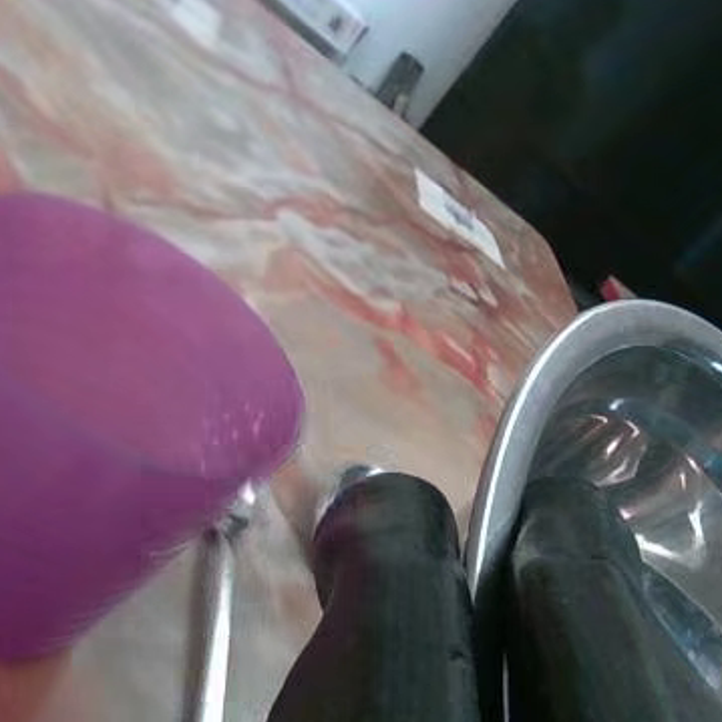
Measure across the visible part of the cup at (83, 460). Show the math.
Actual span ≈ 9.9 cm
Edge pixels: (33, 658), (143, 230)
Span in pixels = √((143 − 33)² + (658 − 230)²) = 442 px
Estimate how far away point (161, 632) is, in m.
0.22
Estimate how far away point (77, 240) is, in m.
0.17
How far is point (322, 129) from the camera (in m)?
0.63
